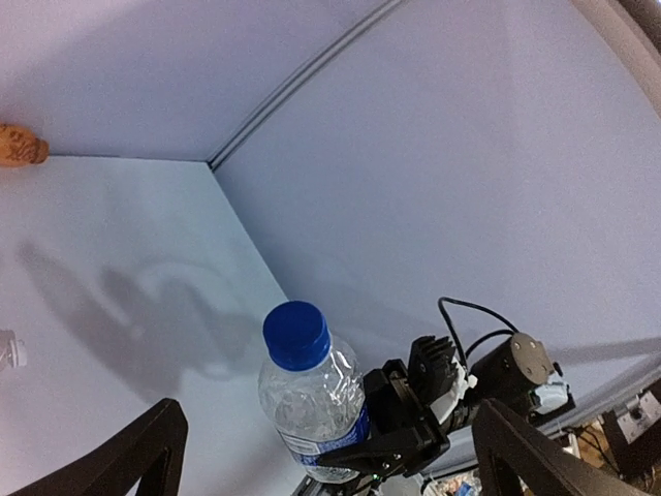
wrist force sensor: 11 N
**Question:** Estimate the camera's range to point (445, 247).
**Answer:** I'd say 706 millimeters.

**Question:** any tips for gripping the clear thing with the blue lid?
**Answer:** Grip gently, thin plastic can crush

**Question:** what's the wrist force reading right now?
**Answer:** The wrist force sensor reads 11 N.

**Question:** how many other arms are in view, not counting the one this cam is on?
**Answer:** There is one other arm in view.

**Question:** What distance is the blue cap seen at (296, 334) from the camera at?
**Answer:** Its depth is about 153 millimeters.

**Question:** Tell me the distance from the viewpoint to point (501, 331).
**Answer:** It's about 540 millimeters away.

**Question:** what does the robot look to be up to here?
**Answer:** Grasping or handing over a plastic bottle

